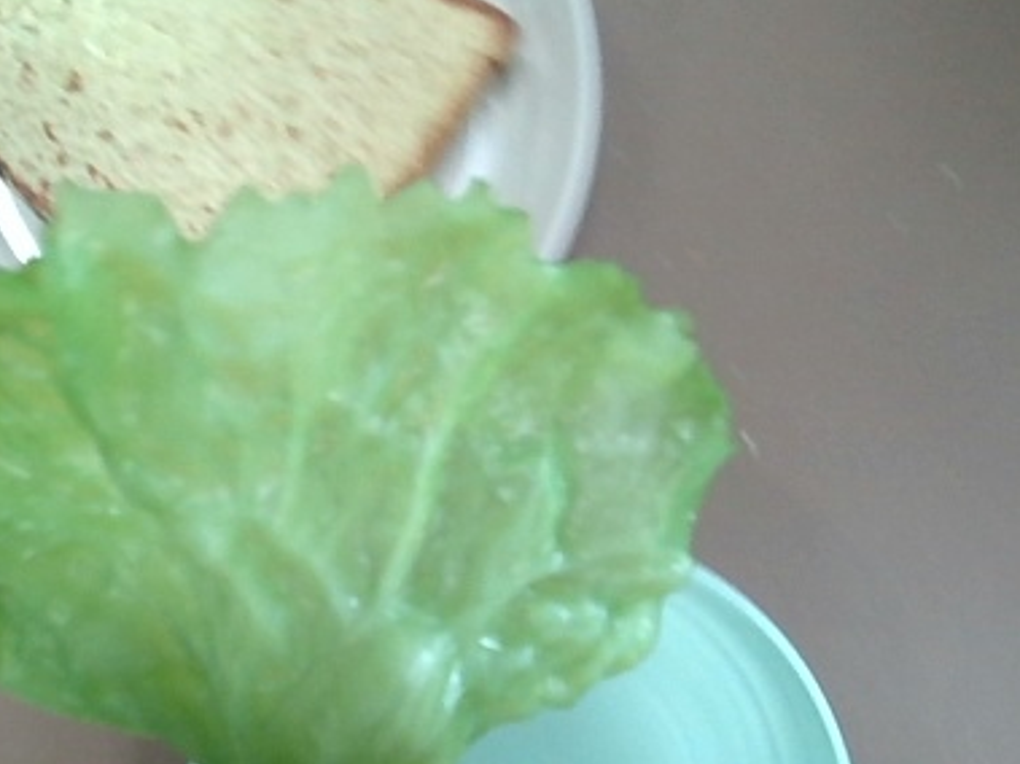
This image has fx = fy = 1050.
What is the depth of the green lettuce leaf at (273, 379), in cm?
12.4
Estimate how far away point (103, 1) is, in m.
0.269
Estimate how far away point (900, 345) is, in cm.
32.1
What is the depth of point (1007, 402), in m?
0.324
